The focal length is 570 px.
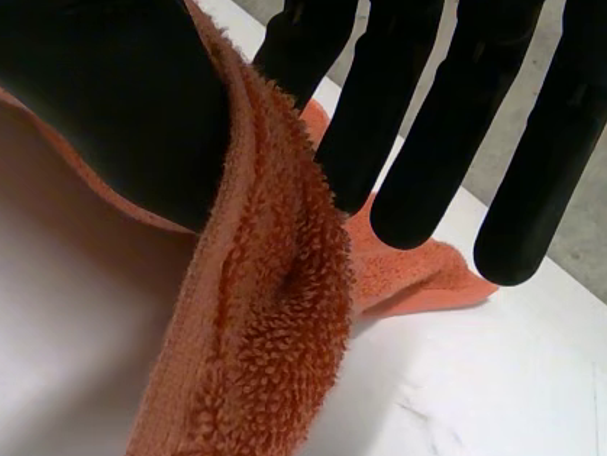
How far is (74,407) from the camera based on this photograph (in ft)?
0.574

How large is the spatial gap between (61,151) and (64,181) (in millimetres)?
18

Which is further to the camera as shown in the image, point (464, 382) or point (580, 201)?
point (580, 201)

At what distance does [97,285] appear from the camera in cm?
21.7

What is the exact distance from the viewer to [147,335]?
21.2 centimetres

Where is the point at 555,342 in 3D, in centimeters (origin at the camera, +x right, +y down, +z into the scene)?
(19.4, 8.8, 42.5)

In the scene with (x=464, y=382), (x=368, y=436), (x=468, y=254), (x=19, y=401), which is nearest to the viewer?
(x=19, y=401)

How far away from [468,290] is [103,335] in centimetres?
26.3

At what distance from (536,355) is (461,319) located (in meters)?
0.069

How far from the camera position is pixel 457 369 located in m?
0.312

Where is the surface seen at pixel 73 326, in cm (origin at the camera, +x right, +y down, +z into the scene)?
(-7.9, 3.4, 19.7)

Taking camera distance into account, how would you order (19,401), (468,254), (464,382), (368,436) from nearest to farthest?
1. (19,401)
2. (368,436)
3. (464,382)
4. (468,254)

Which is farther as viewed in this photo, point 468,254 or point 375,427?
point 468,254

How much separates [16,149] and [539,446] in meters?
0.294

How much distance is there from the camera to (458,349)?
1.089 feet

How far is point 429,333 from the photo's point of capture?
330 millimetres

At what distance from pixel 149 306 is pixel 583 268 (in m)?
0.502

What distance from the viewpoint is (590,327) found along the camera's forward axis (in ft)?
1.647

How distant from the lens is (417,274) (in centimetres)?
35.3

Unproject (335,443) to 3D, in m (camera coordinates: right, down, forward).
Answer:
(0.013, 0.085, 0.221)

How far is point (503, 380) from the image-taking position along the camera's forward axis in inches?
13.08

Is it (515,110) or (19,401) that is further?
(515,110)

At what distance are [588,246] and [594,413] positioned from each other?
0.834 ft
